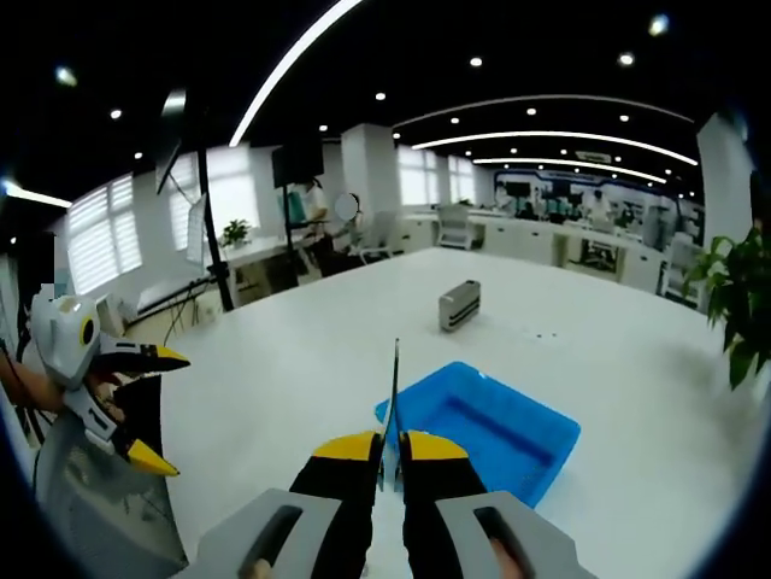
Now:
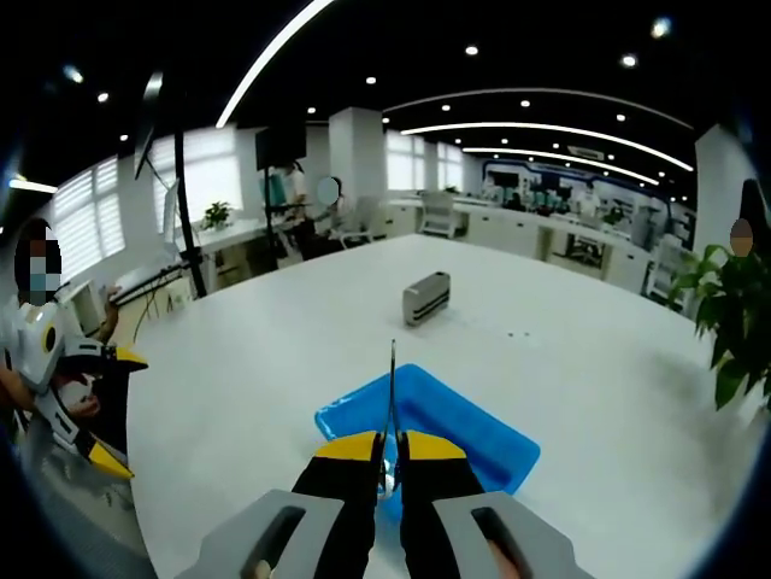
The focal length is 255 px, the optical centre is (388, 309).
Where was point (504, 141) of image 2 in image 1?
[513, 151]
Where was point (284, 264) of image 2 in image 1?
[305, 280]
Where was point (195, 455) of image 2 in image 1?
[240, 459]
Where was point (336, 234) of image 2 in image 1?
[356, 250]
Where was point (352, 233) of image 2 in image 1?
[371, 249]
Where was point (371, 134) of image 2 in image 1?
[383, 150]
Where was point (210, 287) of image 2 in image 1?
[234, 302]
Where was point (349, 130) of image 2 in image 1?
[362, 147]
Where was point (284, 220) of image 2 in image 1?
[304, 236]
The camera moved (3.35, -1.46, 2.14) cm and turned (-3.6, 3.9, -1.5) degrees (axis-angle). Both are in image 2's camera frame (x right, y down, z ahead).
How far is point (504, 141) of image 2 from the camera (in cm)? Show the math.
Match in image 1: (513, 151)
Lens distortion: too large to triangulate
Estimated depth: about 458.3 cm
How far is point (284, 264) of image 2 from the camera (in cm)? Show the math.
Match in image 1: (305, 280)
Lens distortion: small
Without the rotation = (305, 280) rotated by (3.6, -3.9, 1.5) degrees = (285, 260)
Parallax in y = 260 - 264 = -4 px, too small to triangulate
Estimated depth: about 216.0 cm
